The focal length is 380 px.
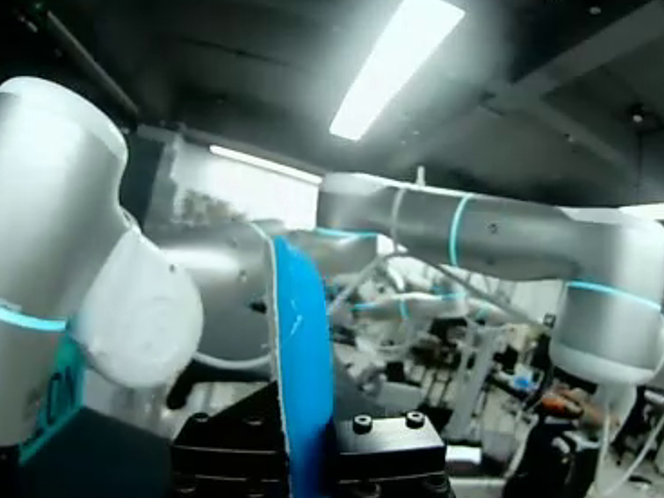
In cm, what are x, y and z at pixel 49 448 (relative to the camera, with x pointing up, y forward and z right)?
(-32.9, 43.3, -45.3)

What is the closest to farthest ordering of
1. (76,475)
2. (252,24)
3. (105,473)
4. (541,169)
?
(76,475), (105,473), (252,24), (541,169)

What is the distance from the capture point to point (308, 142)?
16.323ft

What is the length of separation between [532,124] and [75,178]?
3.615 metres

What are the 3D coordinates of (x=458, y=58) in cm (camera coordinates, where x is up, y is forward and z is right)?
(141.4, 250.9, 96.9)

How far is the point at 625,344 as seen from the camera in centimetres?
28.9

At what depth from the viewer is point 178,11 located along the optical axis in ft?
9.298

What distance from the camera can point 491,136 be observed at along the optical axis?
3489mm

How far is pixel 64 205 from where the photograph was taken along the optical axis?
0.428ft

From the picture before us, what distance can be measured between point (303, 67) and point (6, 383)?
3.715 metres

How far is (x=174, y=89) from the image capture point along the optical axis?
448.9cm

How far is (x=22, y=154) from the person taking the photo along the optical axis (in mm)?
113

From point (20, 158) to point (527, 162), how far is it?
170.94 inches

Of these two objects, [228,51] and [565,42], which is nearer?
[565,42]

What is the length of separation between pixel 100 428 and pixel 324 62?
130.58 inches

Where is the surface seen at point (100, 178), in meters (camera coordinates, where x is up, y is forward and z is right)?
(0.032, 0.149, -0.105)

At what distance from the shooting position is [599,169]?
3175 mm

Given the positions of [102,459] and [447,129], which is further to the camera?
[447,129]

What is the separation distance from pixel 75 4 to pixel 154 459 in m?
3.647

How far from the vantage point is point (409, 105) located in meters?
3.398

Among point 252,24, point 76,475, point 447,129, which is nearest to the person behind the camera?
point 76,475

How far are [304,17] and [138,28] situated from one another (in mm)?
2069

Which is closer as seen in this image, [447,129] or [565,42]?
[565,42]
